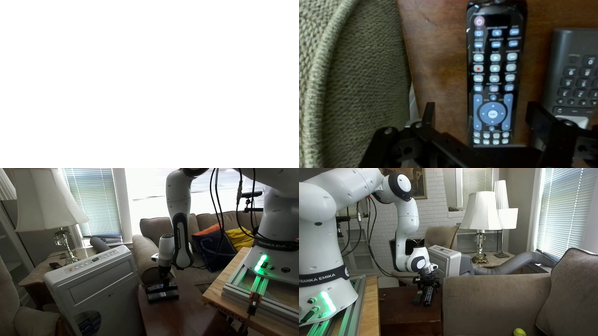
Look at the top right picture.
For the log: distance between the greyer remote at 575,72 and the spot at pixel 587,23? Estimated: 0.05 metres.
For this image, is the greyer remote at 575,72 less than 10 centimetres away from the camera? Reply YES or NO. NO
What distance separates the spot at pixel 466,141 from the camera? 0.22 metres or so.
